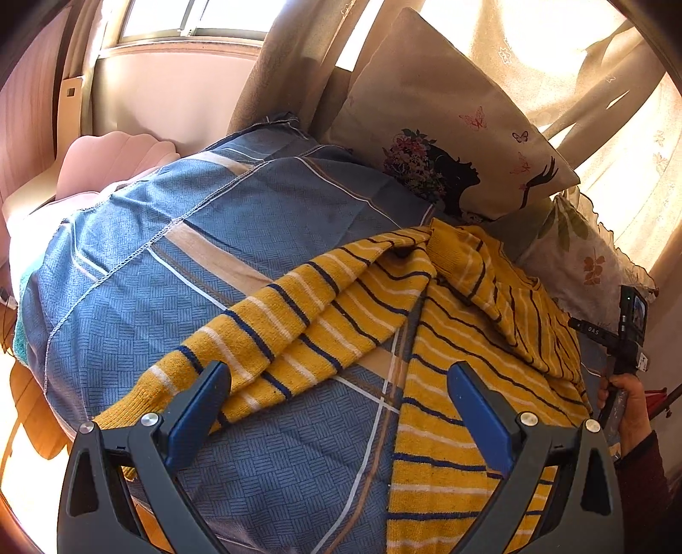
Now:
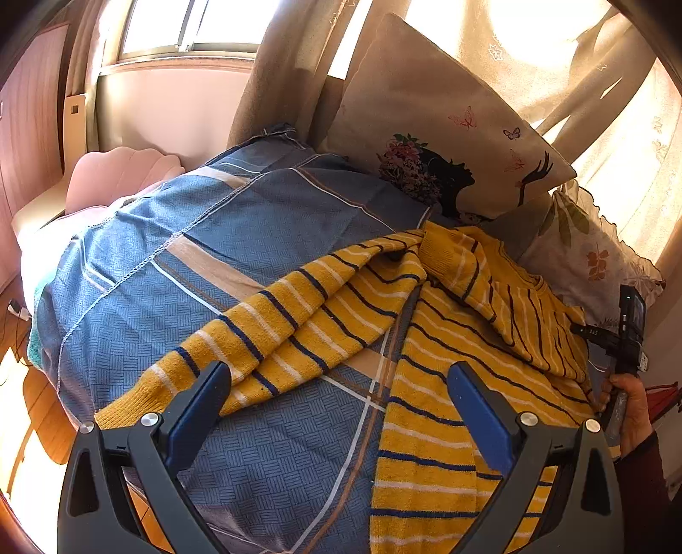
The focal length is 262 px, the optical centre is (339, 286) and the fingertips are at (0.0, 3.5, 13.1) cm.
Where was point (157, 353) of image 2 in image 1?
[155, 352]
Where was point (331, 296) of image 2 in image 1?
[342, 291]
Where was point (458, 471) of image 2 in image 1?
[470, 471]
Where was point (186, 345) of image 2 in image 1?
[191, 344]
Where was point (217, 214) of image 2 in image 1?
[219, 200]
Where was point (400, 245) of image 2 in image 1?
[410, 241]
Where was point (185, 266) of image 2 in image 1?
[185, 255]
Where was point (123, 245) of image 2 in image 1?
[117, 231]
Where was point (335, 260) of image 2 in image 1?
[346, 254]
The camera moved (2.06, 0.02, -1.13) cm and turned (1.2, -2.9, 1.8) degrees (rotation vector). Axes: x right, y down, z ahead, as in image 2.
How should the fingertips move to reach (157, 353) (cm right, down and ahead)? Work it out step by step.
Match in image 1: (155, 352)
Lens distortion: too large to triangulate
Estimated depth ≈ 15.0 cm
Right of the camera ≈ -13.0 cm
Down from the camera ≈ 4.8 cm
Offset = (right, down, depth) - fingertips = (-13.0, 4.8, 15.0) - (0.0, 3.5, 13.1) = (-13.0, 1.3, 1.9) cm
Between the fingers? no
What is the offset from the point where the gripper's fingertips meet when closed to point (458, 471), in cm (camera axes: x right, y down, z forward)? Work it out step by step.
Match in image 1: (470, 471)
Lens distortion: too large to triangulate
Estimated depth ≈ 14.6 cm
Right of the camera ≈ 9.0 cm
Down from the camera ≈ 14.0 cm
Offset = (right, down, depth) - fingertips = (9.0, 14.0, 14.6) - (0.0, 3.5, 13.1) = (9.0, 10.5, 1.5) cm
Between the fingers? no
